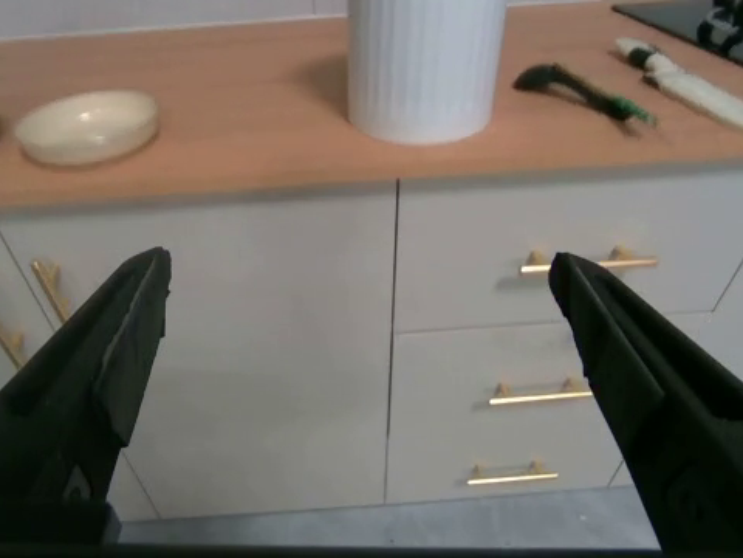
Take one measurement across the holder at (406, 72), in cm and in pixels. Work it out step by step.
Physical size ≈ 13.4 cm
Endpoints: (349, 72), (496, 72)
Apparent size = 496 - 349 = 147 px
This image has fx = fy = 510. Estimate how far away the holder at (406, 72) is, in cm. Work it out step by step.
Distance from the camera = focal length · physical size / apparent size = 510 · 13.4 / 147 = 46.5 cm
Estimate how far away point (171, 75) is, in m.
0.681
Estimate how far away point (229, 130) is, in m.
0.519
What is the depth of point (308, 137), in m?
0.500
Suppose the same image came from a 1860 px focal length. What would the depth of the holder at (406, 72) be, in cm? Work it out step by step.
Distance from the camera = focal length · physical size / apparent size = 1860 · 13.4 / 147 = 169.6 cm
